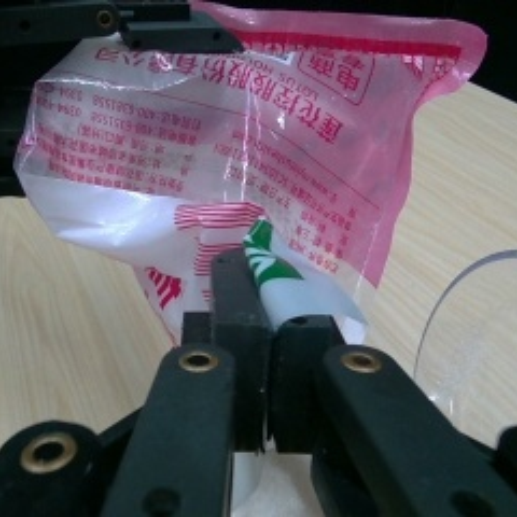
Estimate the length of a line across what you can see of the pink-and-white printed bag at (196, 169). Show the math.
Real size ~ 12.7 cm
Edges: (16, 156), (407, 186)
Apparent size = sqrt((407 - 16)**2 + (186 - 156)**2) = 392 px
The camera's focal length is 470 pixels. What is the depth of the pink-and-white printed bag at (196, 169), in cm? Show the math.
Distance from the camera = focal length * real size / apparent size = 470 * 12.7 / 392 = 15.2 cm
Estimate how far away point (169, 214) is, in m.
0.136
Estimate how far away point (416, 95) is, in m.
0.159
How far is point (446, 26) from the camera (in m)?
0.158
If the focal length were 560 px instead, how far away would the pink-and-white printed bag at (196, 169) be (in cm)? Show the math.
Distance from the camera = focal length * real size / apparent size = 560 * 12.7 / 392 = 18.1 cm
